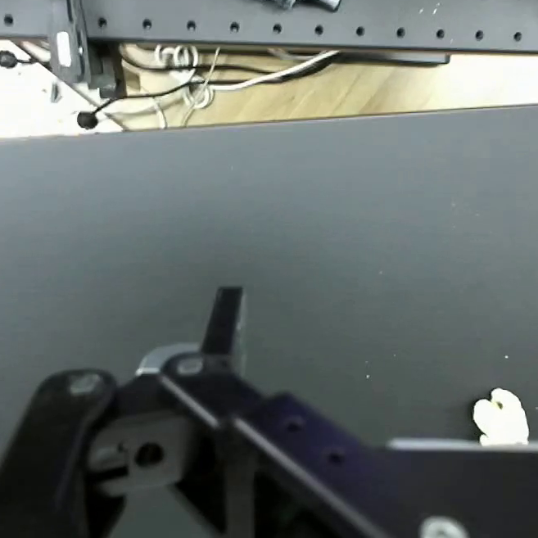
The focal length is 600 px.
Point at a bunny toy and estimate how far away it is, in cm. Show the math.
Pixel: (499, 418)
Endpoints: (473, 419), (526, 414)
Size in pixels = sqrt((526 - 473)^2 + (419 - 414)^2) = 53 px
True size: about 4.8 cm
Depth = focal length * true size / size in pixels = 600 * 4.8 / 53 = 54.3 cm
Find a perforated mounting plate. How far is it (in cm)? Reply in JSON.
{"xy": [383, 19], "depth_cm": 44.1}
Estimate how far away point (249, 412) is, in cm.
9.5
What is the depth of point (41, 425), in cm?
9.7
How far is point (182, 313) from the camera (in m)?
0.477
